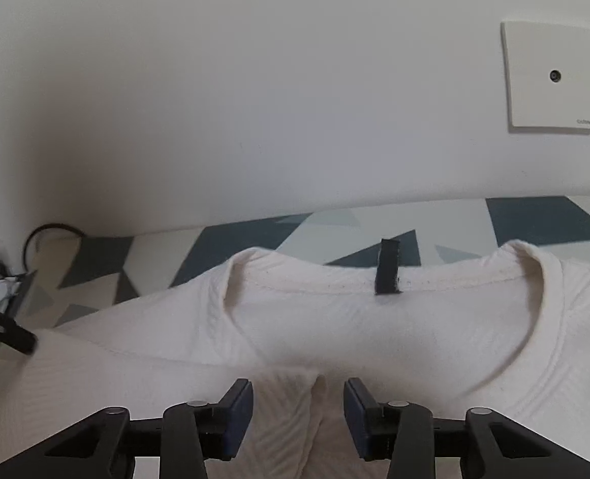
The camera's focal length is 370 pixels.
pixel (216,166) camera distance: 35.0cm
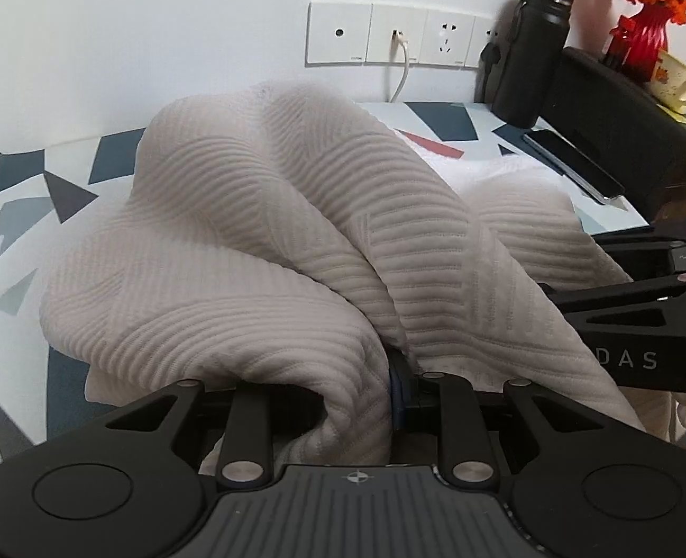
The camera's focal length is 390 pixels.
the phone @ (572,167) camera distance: 45.8cm
